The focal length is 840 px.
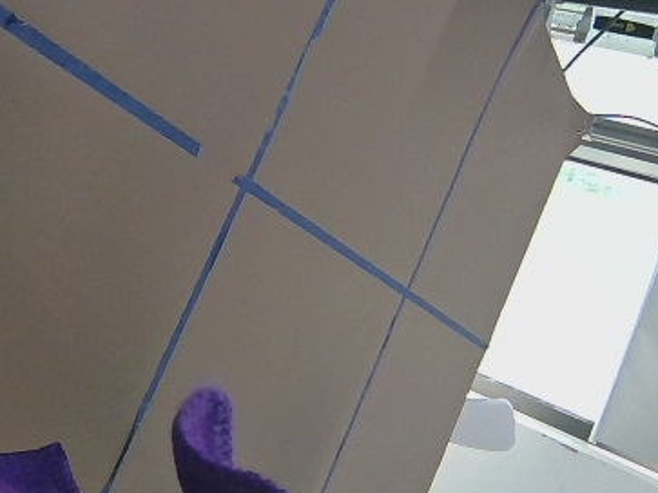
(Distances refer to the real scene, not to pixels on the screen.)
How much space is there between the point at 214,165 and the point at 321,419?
0.40m

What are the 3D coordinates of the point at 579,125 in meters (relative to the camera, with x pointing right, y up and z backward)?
(0.404, 0.198, -1.415)

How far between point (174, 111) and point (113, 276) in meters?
0.12

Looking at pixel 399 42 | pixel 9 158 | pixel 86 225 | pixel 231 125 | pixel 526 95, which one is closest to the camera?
pixel 9 158

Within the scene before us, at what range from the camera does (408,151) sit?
2.939ft

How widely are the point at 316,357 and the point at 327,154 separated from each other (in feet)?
0.74

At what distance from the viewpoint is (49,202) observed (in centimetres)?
48.6

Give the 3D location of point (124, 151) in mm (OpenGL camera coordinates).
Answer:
(-131, 60, -526)

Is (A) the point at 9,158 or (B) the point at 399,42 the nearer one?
(A) the point at 9,158

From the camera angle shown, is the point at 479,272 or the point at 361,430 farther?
the point at 479,272

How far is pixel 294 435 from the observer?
34.78 inches

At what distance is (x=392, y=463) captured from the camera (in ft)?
3.83

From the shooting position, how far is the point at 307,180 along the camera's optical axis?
73.6 centimetres

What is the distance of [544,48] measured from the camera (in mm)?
1150

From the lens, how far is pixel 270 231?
0.71 meters

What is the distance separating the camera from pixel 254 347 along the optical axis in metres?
0.75

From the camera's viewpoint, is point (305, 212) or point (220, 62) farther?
point (305, 212)

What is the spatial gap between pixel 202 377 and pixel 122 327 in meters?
0.13

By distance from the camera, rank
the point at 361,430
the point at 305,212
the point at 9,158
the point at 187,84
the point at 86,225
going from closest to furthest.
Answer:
1. the point at 9,158
2. the point at 86,225
3. the point at 187,84
4. the point at 305,212
5. the point at 361,430

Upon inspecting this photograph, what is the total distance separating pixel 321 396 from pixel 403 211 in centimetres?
21.6

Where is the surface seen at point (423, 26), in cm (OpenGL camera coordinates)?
(9.3, 21.7, -83.0)

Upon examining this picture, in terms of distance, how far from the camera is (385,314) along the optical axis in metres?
0.99

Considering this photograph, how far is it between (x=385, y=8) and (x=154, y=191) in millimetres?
309
